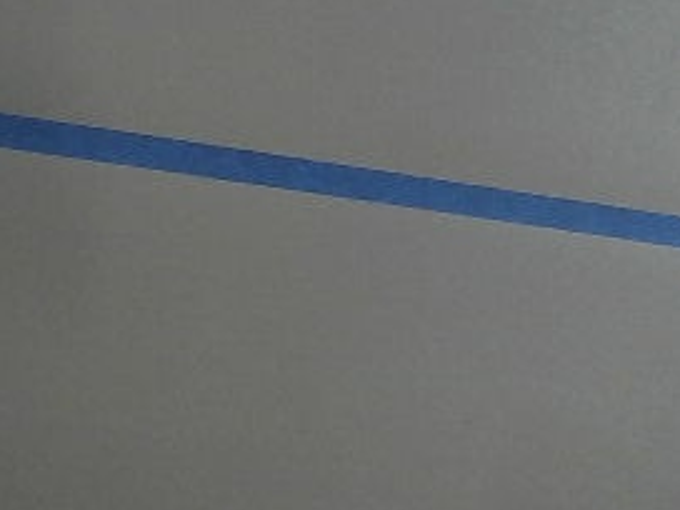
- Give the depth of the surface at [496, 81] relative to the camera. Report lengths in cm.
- I'd say 36.2 cm.
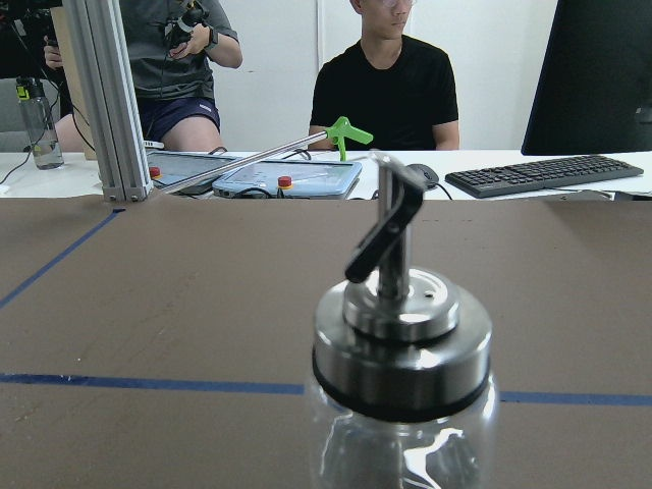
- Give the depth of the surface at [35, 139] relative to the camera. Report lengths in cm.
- I'd say 123.7 cm.
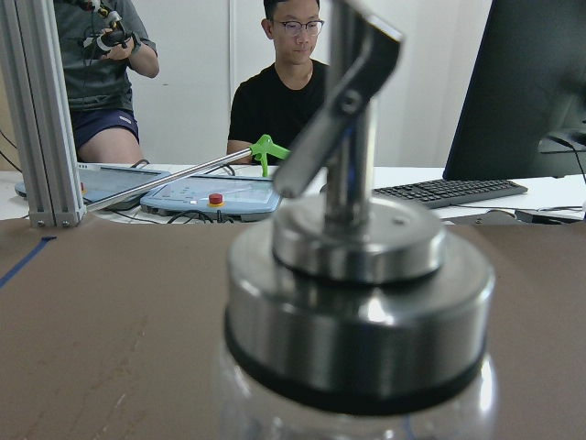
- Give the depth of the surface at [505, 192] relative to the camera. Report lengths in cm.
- I'd say 110.4 cm.
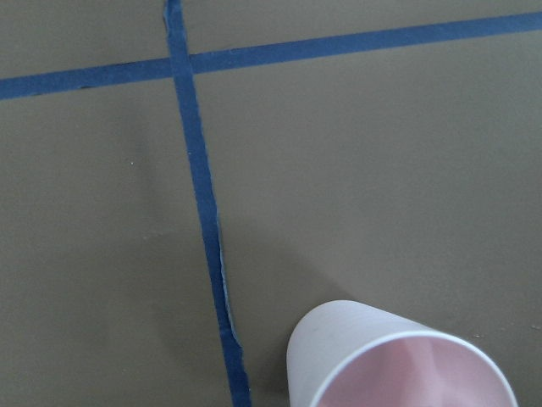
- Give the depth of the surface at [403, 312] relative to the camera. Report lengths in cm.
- I'd say 21.2 cm.
